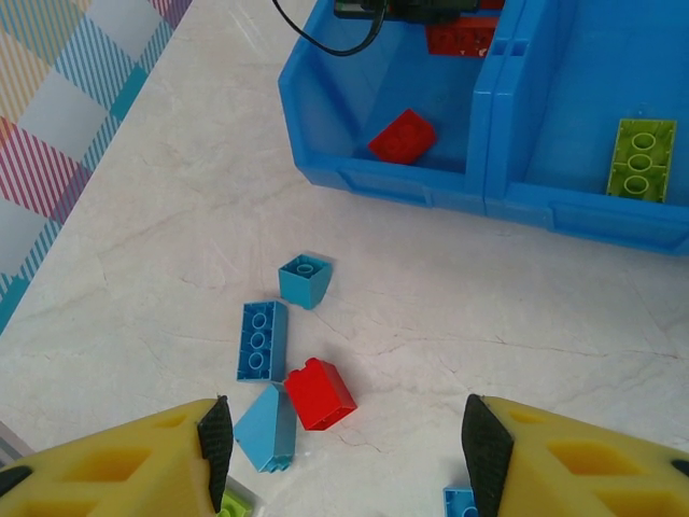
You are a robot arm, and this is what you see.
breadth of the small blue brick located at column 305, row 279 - 4.1 cm.
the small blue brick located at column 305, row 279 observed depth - 33.0 cm.
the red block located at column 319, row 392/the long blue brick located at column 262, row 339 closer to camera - The red block.
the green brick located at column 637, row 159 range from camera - 27.5 cm.
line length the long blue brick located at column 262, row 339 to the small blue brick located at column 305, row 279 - 6.5 cm.
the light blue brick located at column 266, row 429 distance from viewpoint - 29.9 cm.
